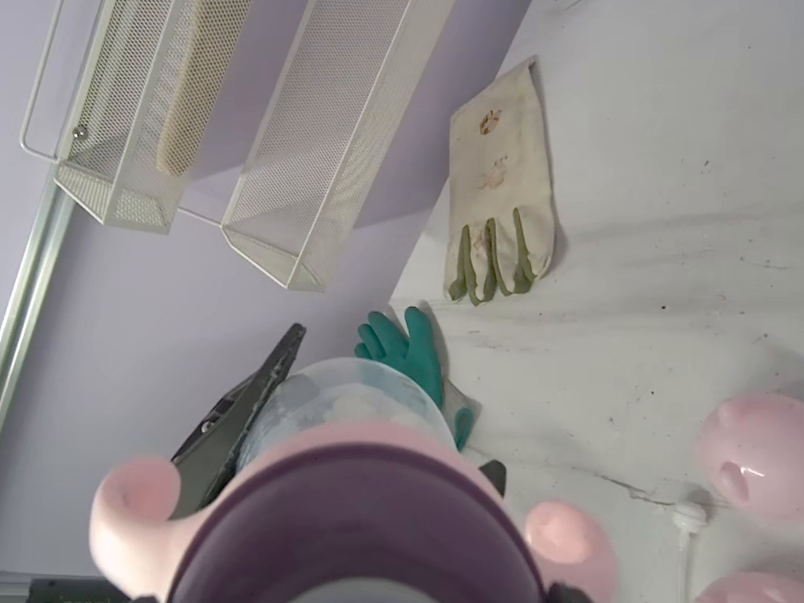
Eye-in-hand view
**Question:** Sanity check: how long is the cream glove near <499, 244> really?
**Answer:** Approx. 0.237 m

**Question:** From where this photo was taken, how far away is the cream glove near <499, 244>?
**Answer:** Approx. 0.538 m

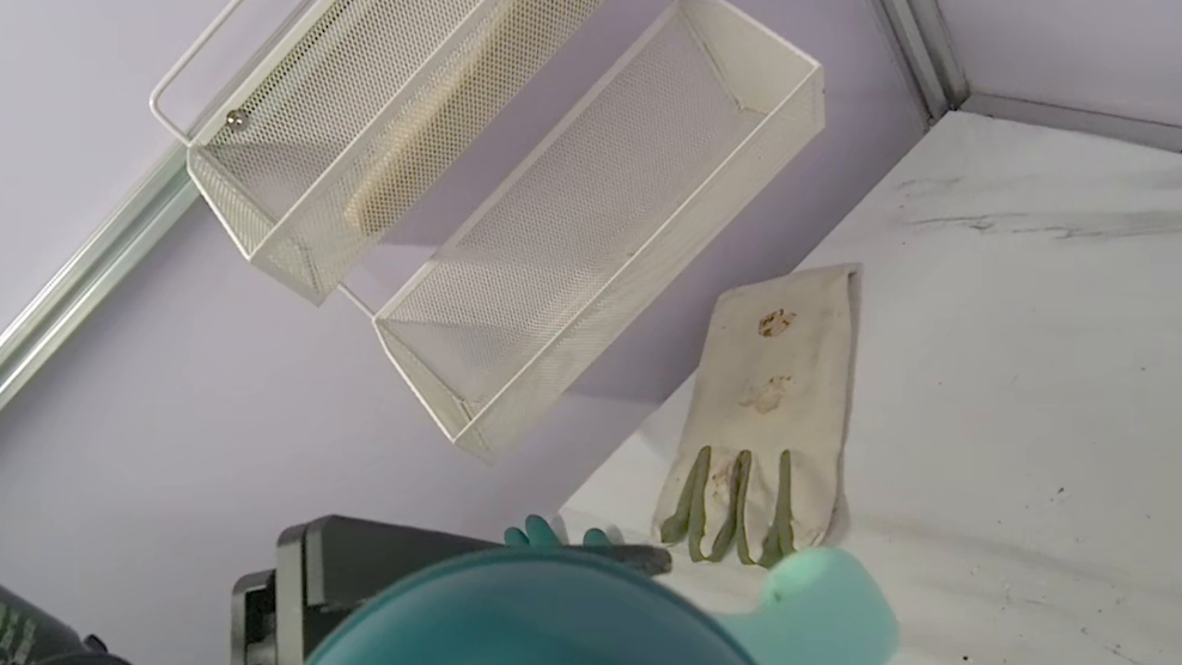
**Question:** Sanity check: how long is the white glove really?
**Answer:** Approx. 0.238 m

**Question:** From where this photo was taken, how far away is the white glove?
**Answer:** Approx. 0.582 m

